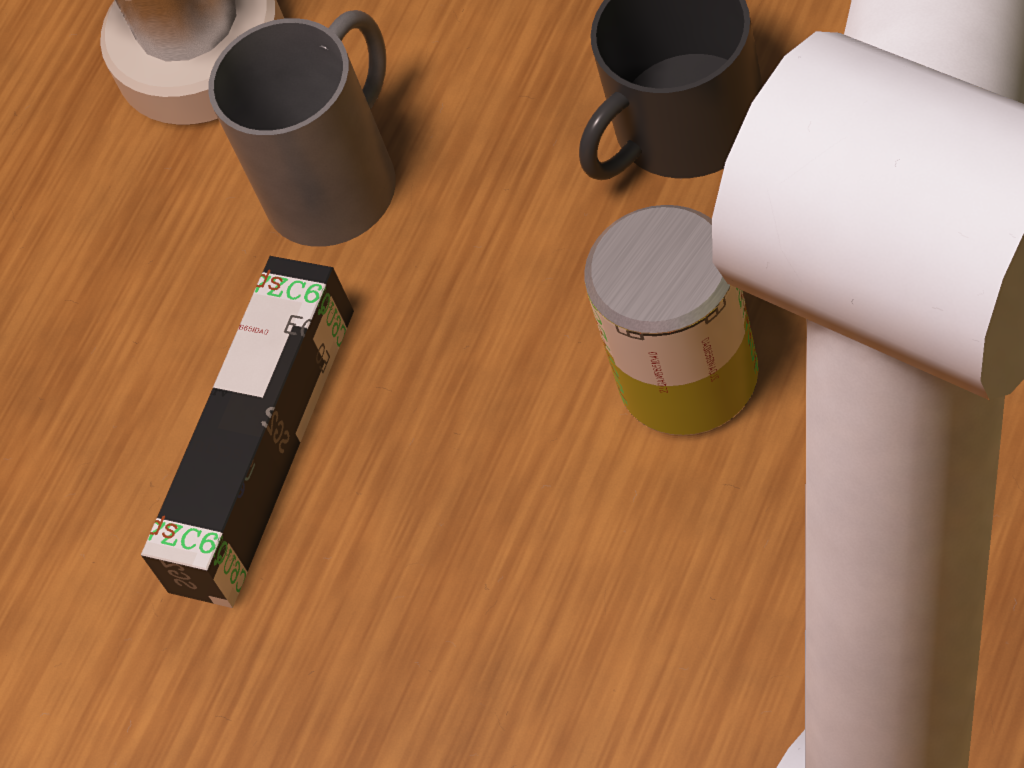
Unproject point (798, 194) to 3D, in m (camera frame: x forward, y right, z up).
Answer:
(0.706, 0.081, 0.053)

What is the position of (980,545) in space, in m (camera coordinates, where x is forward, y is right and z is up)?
(0.829, 0.155, -0.054)

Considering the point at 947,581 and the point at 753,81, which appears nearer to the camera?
the point at 947,581

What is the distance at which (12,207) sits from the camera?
145.6 centimetres

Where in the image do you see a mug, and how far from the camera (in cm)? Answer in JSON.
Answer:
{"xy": [320, 155], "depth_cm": 133.0}

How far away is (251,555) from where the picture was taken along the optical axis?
1302mm

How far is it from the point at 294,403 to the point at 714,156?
0.264 meters

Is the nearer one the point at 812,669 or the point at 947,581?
the point at 947,581

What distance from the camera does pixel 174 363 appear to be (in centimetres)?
137.8

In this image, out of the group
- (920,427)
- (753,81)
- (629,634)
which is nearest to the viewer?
(920,427)

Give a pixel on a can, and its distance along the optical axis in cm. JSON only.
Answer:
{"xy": [671, 321], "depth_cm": 119.9}

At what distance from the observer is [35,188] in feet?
4.789

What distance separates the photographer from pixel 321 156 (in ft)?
4.367

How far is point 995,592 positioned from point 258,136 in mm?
444

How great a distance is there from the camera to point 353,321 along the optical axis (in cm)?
136.8

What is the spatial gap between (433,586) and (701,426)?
159 millimetres

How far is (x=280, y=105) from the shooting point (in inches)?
55.10

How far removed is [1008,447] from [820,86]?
22.62 inches

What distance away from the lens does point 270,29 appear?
4.424 ft
